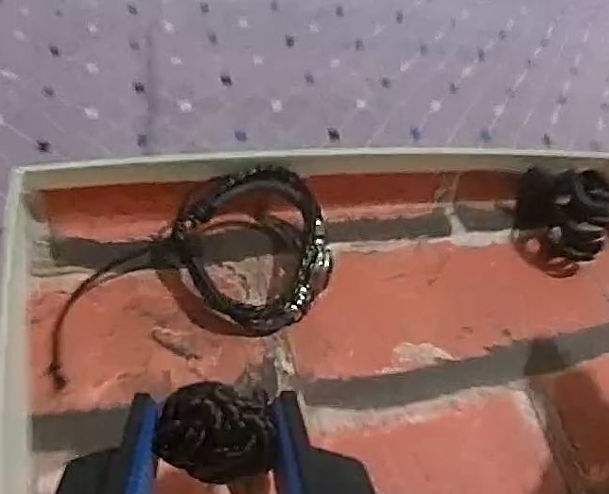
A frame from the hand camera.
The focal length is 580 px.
What's the depth to the point at (117, 314)? Use a full sentence. -> From the viewpoint of this photo, the point at (117, 314) is 21.8 centimeters away.
Which one is closer up, the point at (548, 482) or the point at (250, 117)? Use a full sentence. -> The point at (548, 482) and the point at (250, 117) differ in depth, and the closer of them is the point at (548, 482).
Which is the far one, the point at (22, 451) or the point at (409, 400)? Use a full sentence. -> Comparing how far the point at (22, 451) and the point at (409, 400) are from the camera, the farther is the point at (409, 400).
